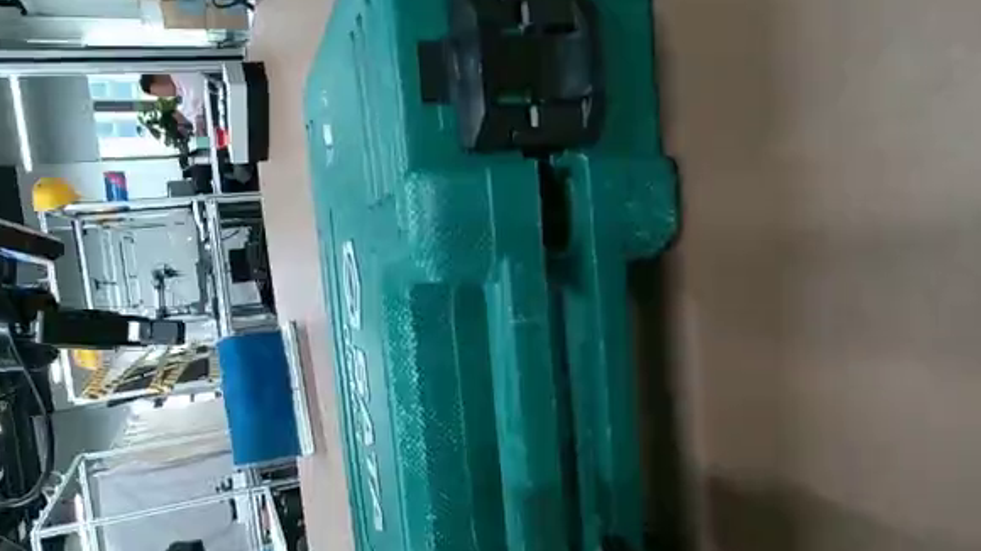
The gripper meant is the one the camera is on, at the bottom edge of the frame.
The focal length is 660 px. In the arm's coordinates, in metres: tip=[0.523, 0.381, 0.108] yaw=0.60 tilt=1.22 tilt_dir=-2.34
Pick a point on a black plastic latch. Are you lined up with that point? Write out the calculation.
Black plastic latch: at (516, 65)
Going straight down, the gripper lands at: (757, 455)
Error right in the picture ≈ -0.050 m
Error up in the picture ≈ 0.109 m
Picture right, in the arm's axes = (cos(yaw), sin(yaw)) = (cos(0.60), sin(0.60)) = (0.825, 0.565)
Picture up, in the arm's axes = (-sin(yaw), cos(yaw)) = (-0.565, 0.825)
Move = error right · picture right + error up · picture up = -0.050 · (0.825, 0.565) + 0.109 · (-0.565, 0.825) = (-0.103, 0.062) m
Goal = tip + move = (0.523, 0.381) + (-0.103, 0.062) = (0.420, 0.443) m
Distance to move = √((-0.103)² + 0.062²) = 0.120 m
Lined up (within 0.02 m)? 0.120 ≥ 0.02, so no
